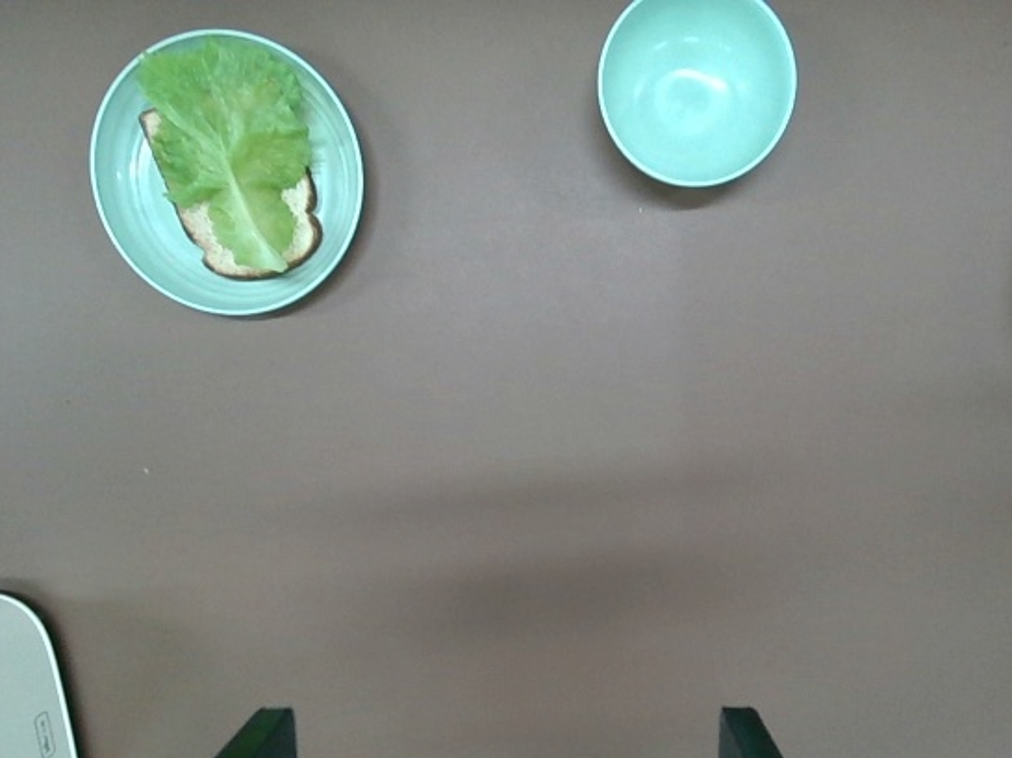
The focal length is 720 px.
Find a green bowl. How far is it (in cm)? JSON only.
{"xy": [694, 73], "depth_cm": 52.3}
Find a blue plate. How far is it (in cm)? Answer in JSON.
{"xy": [138, 217], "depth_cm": 54.2}
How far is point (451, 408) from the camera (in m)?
0.57
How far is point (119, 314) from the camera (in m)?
0.56
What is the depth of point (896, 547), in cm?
58.8
